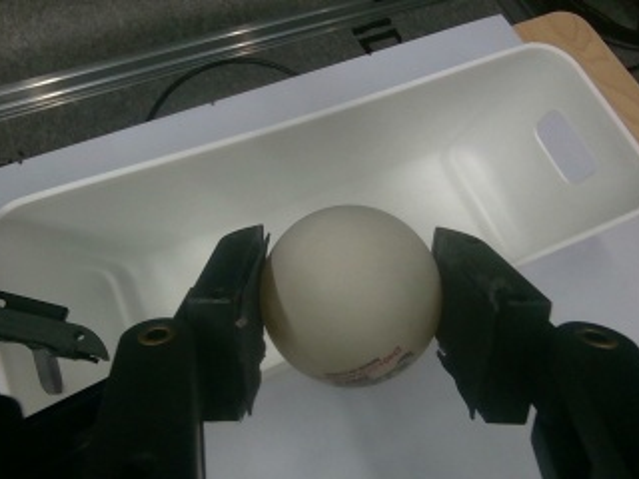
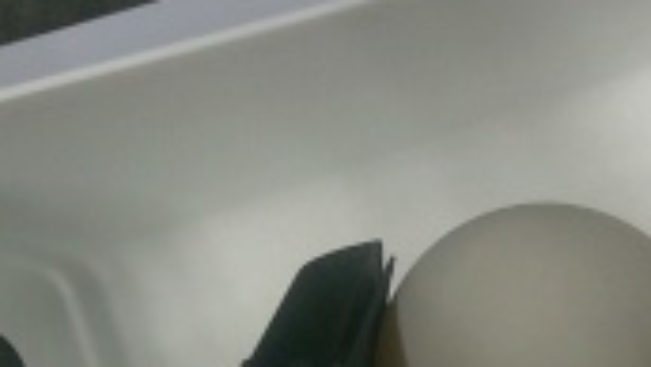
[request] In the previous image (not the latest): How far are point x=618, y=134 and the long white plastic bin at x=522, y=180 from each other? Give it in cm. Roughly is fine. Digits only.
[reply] 6
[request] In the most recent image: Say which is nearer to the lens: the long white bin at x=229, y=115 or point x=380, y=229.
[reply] long white bin at x=229, y=115
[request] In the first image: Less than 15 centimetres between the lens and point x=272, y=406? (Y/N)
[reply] N
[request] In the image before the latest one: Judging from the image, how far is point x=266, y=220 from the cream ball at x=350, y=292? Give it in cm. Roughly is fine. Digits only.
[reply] 20
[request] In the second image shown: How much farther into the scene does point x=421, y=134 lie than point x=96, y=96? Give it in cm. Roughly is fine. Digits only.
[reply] 7
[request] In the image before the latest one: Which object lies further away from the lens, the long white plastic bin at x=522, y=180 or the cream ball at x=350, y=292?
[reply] long white plastic bin
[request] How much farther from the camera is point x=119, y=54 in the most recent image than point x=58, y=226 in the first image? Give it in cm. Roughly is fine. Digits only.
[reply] 14
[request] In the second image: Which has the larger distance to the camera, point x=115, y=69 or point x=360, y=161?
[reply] point x=360, y=161
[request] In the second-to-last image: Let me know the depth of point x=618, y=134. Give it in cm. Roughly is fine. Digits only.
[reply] 21
